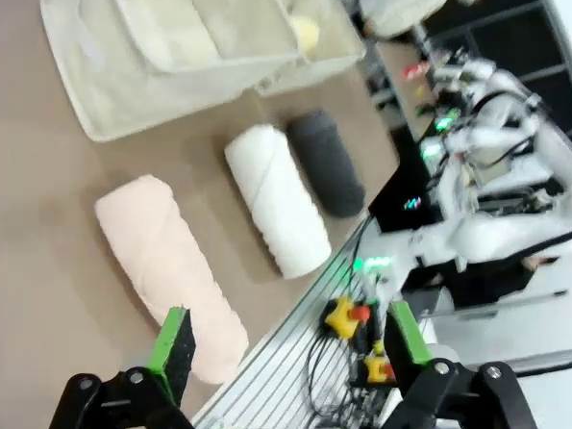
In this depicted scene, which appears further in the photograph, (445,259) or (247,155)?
(445,259)

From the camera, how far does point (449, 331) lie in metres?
2.576

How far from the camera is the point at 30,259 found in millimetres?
252

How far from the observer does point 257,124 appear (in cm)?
54.8

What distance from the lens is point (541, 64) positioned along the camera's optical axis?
2806 millimetres

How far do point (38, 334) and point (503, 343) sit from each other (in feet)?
9.279

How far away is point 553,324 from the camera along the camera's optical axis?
2.026 metres

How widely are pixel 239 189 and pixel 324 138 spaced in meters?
0.190

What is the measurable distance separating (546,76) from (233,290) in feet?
13.496

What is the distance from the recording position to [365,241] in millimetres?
1012

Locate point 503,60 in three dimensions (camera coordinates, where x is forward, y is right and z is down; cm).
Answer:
(302.3, 237.1, -168.7)

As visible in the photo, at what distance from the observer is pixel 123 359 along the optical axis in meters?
0.300

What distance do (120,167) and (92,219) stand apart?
0.068 m

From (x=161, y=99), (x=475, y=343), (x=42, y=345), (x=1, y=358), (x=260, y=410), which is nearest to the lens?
(x=1, y=358)

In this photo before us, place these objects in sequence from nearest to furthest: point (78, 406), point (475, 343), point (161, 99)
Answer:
1. point (78, 406)
2. point (161, 99)
3. point (475, 343)

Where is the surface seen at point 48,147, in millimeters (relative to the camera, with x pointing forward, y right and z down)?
(284, -234, -66)

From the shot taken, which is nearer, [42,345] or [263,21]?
[42,345]

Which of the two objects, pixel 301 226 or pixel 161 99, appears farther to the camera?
pixel 301 226

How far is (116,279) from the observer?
317 millimetres

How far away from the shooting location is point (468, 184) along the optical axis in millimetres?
2731

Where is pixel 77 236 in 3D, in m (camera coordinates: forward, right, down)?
(0.294, -0.201, 0.021)

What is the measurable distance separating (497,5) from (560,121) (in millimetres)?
1477

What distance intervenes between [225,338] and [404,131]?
67.18 inches
